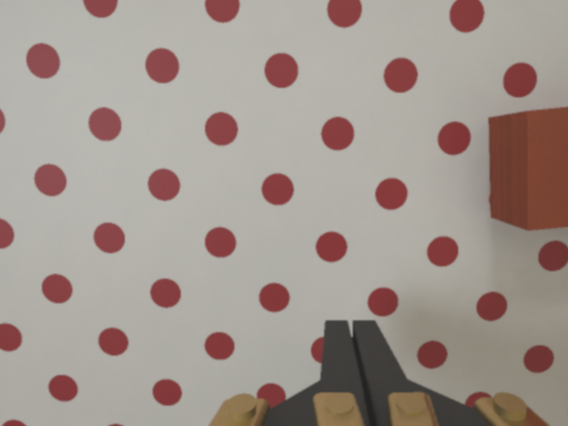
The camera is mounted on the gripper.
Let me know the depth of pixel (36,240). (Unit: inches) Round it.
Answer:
5
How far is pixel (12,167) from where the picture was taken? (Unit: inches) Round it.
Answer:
5
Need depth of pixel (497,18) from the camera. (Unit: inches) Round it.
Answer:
4
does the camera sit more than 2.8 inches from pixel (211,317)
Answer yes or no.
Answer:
Yes
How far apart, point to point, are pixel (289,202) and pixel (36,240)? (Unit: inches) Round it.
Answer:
3
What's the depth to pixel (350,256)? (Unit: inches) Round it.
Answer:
5
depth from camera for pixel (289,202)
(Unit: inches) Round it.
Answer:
5
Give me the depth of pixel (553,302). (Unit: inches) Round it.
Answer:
5
